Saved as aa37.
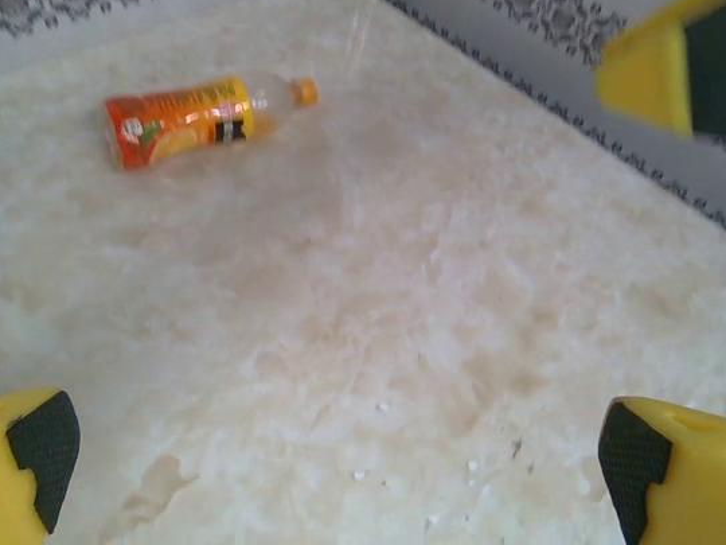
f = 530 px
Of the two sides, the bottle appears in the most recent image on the left.
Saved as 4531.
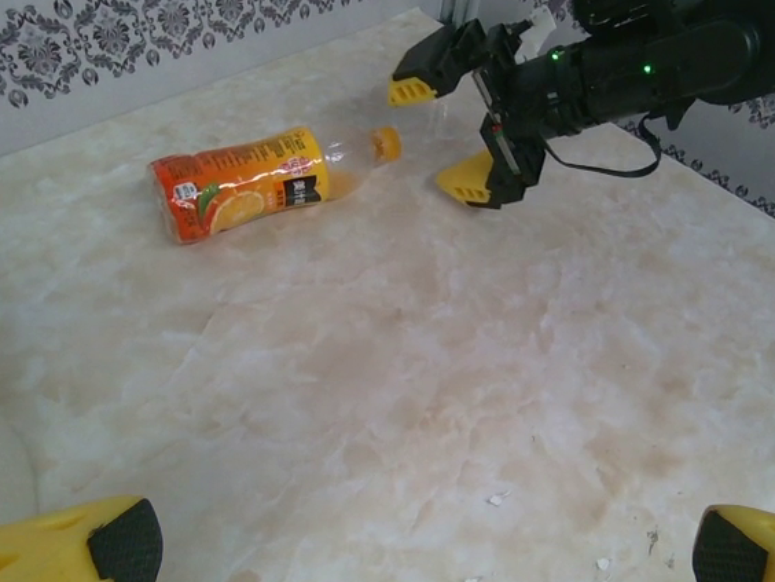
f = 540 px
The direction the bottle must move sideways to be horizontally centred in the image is right.
